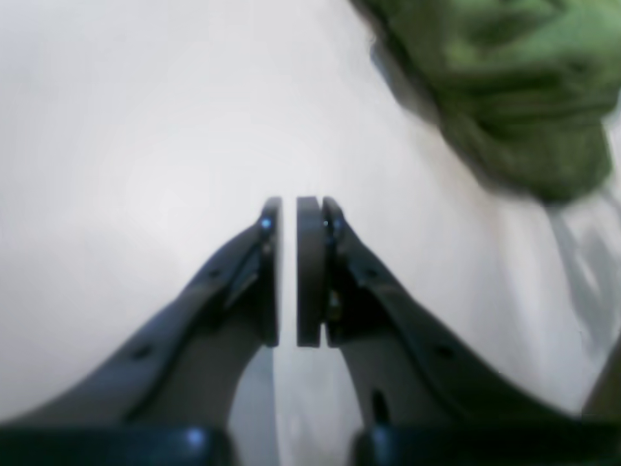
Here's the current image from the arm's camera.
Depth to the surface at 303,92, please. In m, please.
0.187
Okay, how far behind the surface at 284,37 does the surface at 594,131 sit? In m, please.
0.050
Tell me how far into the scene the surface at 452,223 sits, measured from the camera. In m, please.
0.213
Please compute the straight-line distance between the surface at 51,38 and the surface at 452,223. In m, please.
0.215
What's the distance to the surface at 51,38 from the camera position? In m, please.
0.134
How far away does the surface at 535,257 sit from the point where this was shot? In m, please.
0.244
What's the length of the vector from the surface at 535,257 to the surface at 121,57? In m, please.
0.269
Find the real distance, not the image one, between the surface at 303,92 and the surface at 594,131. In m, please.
0.201
